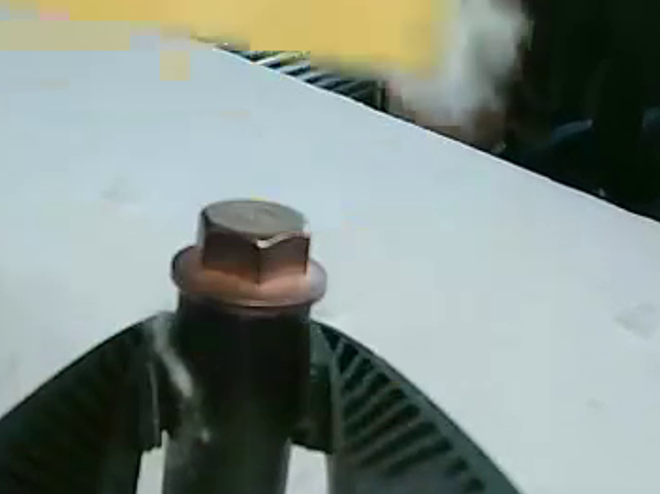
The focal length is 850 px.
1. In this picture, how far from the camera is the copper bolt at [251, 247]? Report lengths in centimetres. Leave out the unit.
12.3
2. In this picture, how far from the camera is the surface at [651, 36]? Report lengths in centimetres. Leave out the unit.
56.6
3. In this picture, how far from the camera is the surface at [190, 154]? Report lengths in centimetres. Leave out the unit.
46.8
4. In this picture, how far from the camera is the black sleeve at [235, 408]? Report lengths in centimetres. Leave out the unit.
12.6
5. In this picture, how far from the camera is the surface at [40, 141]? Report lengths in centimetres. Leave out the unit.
45.7
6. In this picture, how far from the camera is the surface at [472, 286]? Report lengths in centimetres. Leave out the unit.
38.9
